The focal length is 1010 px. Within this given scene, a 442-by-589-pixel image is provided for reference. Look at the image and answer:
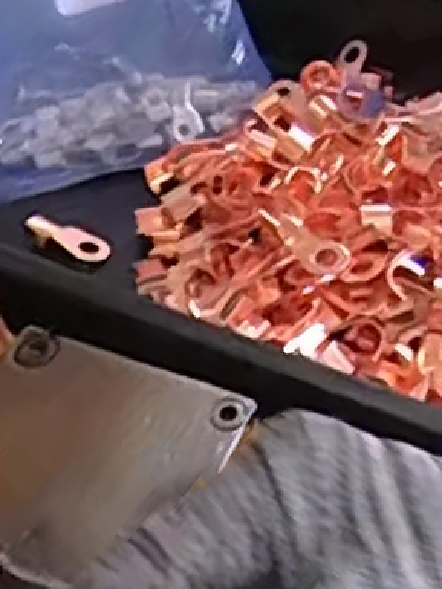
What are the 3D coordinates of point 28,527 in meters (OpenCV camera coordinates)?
(-0.054, 0.064, 0.292)

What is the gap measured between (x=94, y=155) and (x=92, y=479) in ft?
0.80

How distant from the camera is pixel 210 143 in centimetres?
50.1

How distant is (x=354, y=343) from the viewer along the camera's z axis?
0.40m

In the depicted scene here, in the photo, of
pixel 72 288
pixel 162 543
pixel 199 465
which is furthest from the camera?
pixel 72 288

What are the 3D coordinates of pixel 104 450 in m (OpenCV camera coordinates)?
(-0.034, 0.046, 0.307)

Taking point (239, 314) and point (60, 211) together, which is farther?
point (60, 211)

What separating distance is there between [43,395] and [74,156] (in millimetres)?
215

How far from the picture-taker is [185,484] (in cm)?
29.7

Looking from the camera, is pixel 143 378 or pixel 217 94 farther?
pixel 217 94

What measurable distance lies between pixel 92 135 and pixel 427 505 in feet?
1.17

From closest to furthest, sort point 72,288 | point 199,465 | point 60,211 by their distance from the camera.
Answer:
point 199,465
point 72,288
point 60,211

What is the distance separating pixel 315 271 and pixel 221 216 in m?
0.07

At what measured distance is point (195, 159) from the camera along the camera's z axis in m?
0.49

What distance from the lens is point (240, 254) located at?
43.6 centimetres

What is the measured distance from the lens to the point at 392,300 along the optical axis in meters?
0.40

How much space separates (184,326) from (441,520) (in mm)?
179

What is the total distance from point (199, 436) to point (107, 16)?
0.30 metres

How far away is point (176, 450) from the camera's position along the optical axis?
0.30m

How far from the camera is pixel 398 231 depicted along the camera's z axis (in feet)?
1.38

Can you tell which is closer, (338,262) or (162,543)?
(162,543)

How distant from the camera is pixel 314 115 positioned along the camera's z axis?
0.49 metres

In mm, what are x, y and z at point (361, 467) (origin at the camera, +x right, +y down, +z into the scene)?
(28, 34, 201)
